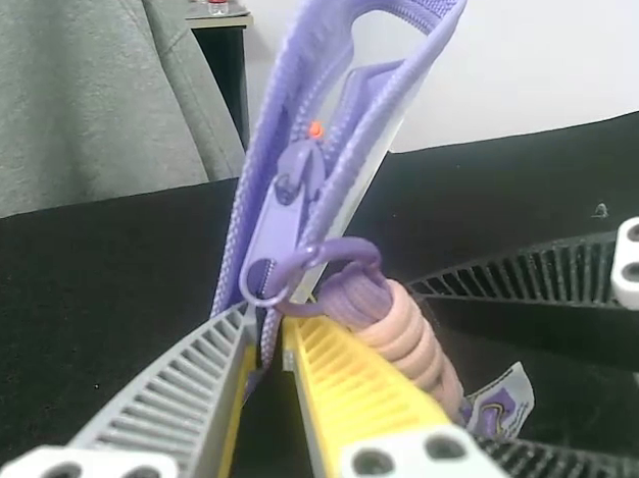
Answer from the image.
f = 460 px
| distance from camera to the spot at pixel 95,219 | 438 millimeters. |
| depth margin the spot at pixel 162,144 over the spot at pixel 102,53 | 65 millimeters. |
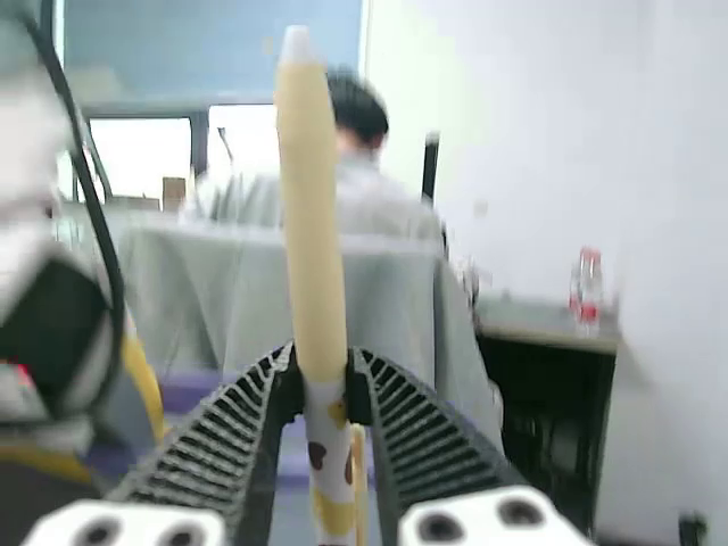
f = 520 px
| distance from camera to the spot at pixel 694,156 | 1492 millimeters. |
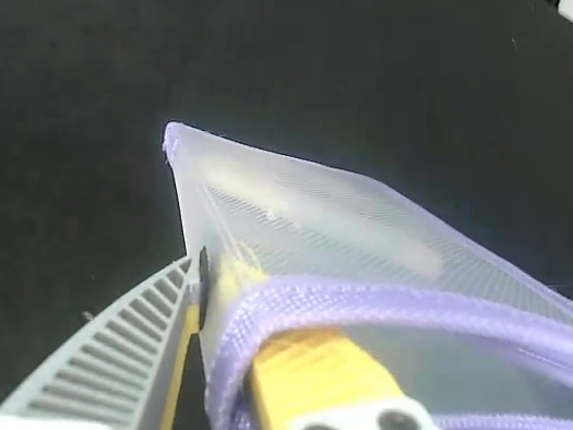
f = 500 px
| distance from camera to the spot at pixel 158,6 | 292 millimeters. |
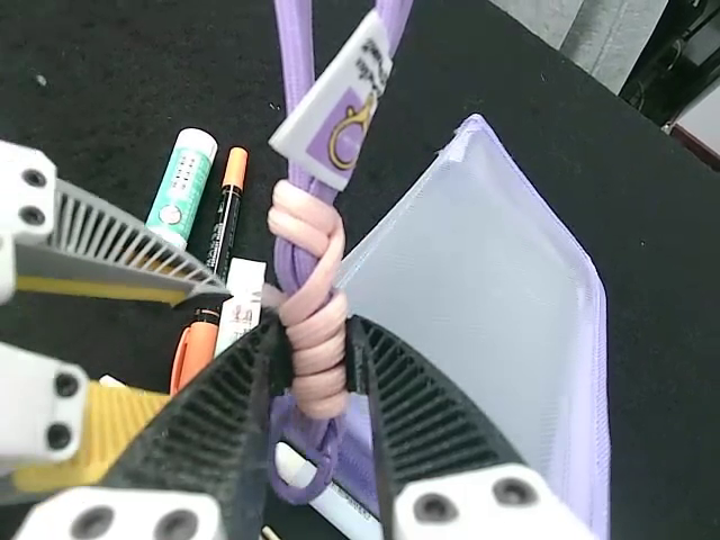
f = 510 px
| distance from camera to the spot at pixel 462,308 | 275 millimeters. |
